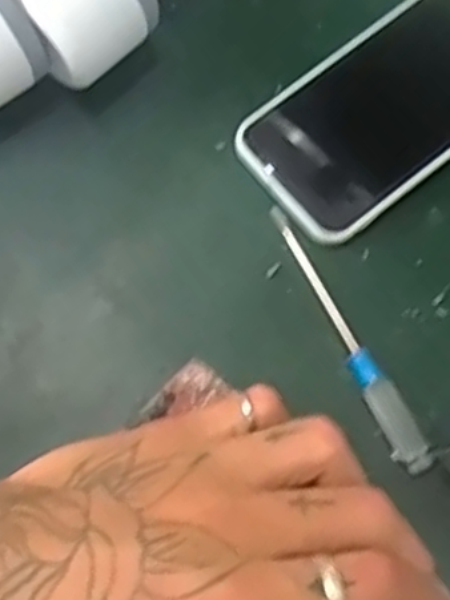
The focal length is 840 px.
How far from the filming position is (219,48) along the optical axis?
419 millimetres

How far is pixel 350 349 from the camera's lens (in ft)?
1.26

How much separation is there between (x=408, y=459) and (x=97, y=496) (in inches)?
5.91

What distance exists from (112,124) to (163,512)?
204 millimetres

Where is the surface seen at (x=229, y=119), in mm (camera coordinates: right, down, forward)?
(3, -88, 404)

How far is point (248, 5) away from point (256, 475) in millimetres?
258

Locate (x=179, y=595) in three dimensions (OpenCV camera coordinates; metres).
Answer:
(-0.014, 0.084, 0.258)

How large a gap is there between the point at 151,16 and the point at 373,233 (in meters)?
0.15

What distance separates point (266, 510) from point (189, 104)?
0.21m

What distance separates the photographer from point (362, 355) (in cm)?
37.8

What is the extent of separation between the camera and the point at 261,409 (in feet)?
1.01

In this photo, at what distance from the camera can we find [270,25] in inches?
16.93

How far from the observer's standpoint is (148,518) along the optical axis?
27.0 cm

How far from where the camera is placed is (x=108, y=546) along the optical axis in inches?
10.52

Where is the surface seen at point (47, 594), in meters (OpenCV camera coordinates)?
(-0.054, 0.088, 0.264)

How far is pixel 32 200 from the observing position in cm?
39.3

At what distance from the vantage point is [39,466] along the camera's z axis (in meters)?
0.31
